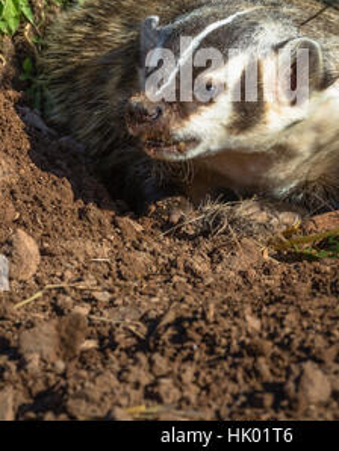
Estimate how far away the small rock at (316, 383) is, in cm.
212.4
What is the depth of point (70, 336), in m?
2.17
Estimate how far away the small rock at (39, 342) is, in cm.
216.4
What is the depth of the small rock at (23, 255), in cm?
225.3
